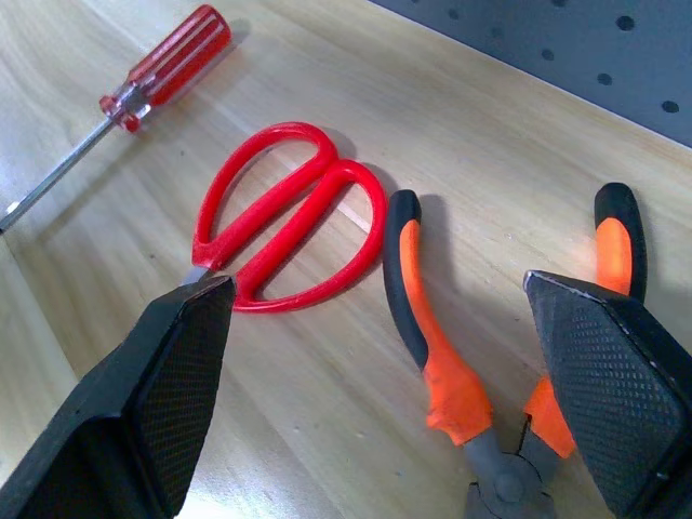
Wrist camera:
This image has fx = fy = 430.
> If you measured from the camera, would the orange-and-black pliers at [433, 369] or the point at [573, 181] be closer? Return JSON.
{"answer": "orange-and-black pliers at [433, 369]"}
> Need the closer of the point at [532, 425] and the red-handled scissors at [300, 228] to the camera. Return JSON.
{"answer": "point at [532, 425]"}
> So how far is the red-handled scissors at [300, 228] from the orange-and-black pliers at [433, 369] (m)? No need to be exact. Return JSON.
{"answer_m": 0.08}
